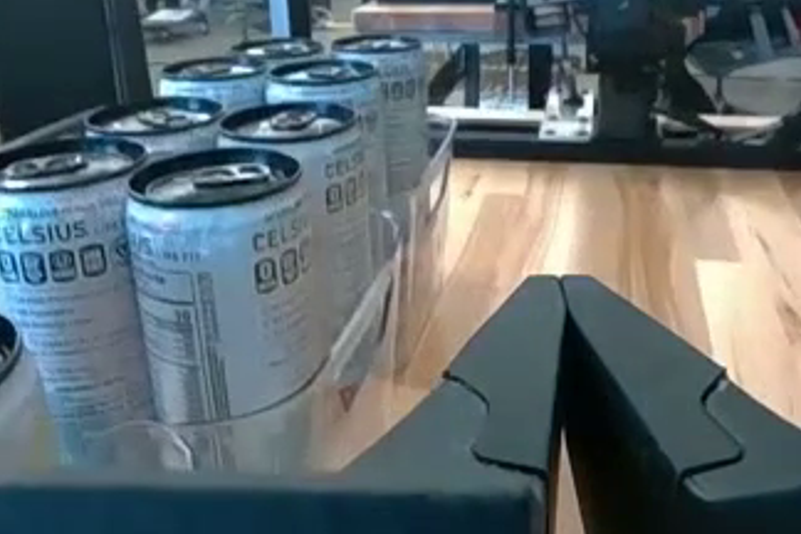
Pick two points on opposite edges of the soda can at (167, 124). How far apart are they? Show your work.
Physical size ≈ 5.2 cm
Edges: (85, 124), (213, 124)
Apparent size = 213 - 85 = 128 px
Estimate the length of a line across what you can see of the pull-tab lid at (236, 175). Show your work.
Physical size ≈ 5.2 cm
Edges: (131, 186), (298, 169)
Apparent size = sqrt((298 - 131)^2 + (186 - 169)^2) = 168 px
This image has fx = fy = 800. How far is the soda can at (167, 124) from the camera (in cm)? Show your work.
Distance from the camera = focal length * physical size / apparent size = 800 * 5.2 / 128 = 32.5 cm
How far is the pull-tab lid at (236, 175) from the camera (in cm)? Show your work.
Distance from the camera = focal length * physical size / apparent size = 800 * 5.2 / 168 = 24.8 cm
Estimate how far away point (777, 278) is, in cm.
52.7
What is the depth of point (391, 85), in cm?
43.0
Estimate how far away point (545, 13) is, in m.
0.592
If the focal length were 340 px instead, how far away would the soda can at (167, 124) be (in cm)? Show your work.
Distance from the camera = focal length * physical size / apparent size = 340 * 5.2 / 128 = 13.8 cm
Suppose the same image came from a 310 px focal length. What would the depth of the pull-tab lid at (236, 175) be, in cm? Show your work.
Distance from the camera = focal length * physical size / apparent size = 310 * 5.2 / 168 = 9.6 cm
